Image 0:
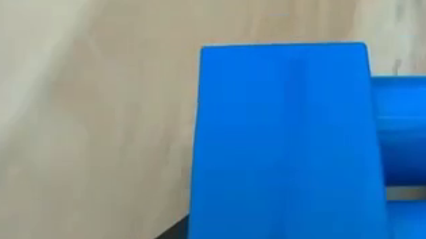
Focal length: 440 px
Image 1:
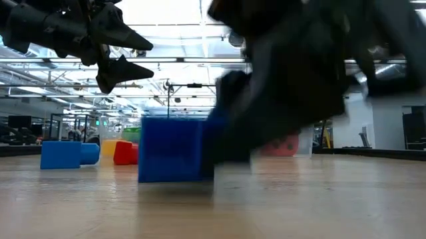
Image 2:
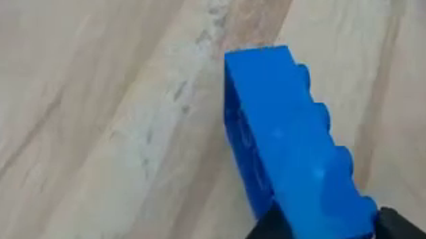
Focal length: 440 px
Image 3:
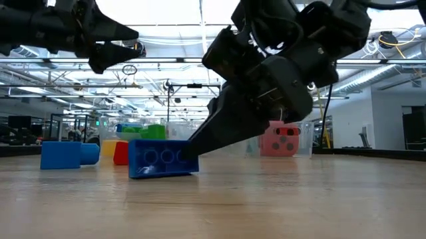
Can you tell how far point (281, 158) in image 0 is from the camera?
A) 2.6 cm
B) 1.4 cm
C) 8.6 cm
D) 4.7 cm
C)
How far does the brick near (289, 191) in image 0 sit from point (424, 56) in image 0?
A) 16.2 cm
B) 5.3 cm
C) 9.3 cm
C)
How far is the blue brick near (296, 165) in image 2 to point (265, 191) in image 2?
1.1 cm
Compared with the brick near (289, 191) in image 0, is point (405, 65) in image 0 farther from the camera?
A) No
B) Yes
B)
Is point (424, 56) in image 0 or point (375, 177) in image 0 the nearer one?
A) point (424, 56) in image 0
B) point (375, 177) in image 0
B)
